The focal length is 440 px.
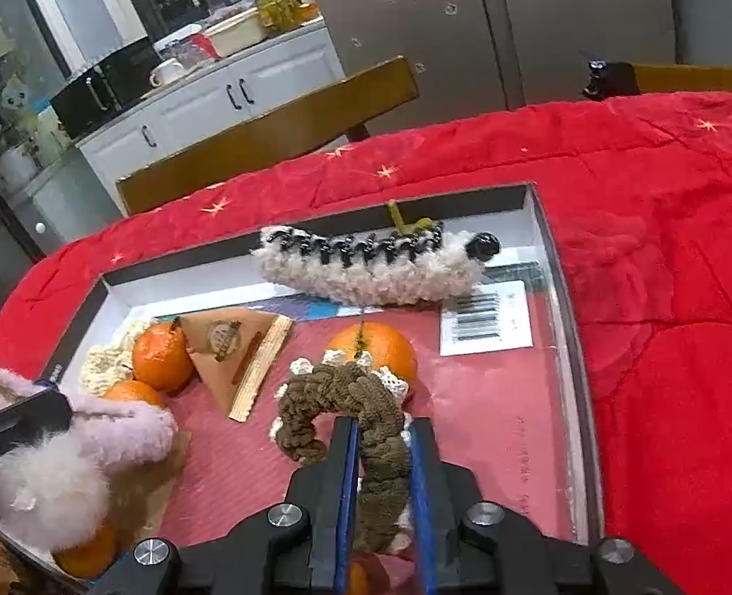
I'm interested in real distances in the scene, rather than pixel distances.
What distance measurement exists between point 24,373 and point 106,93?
1.62 m

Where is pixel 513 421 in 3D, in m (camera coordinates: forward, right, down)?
(0.155, 0.056, 0.047)

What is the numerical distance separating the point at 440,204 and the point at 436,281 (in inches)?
2.09

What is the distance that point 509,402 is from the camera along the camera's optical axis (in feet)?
0.53

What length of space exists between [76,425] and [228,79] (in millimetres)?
1587

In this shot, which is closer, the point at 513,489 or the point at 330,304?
the point at 513,489

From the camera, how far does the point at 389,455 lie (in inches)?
4.42

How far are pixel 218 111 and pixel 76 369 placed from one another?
150.6 cm

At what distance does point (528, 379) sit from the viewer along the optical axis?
0.540 feet

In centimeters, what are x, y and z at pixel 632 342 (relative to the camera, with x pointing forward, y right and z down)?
(16.3, 11.5, 1.8)

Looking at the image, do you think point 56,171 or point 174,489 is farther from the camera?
point 56,171

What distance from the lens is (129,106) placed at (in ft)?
4.95

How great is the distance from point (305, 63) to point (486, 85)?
2.304 feet

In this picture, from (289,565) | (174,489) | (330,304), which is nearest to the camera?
(289,565)

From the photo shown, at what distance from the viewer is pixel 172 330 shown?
224mm

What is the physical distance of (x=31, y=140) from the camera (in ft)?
4.99

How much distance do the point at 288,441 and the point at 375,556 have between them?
0.169 feet

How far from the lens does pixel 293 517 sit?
0.07m

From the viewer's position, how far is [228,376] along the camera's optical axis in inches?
7.93

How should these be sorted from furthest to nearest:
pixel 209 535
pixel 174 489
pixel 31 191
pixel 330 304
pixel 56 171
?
pixel 56 171, pixel 31 191, pixel 330 304, pixel 174 489, pixel 209 535

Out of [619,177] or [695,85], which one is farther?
[695,85]

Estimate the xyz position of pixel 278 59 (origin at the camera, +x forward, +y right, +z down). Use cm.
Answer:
(136.0, -31.3, -84.5)

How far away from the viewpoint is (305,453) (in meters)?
0.14
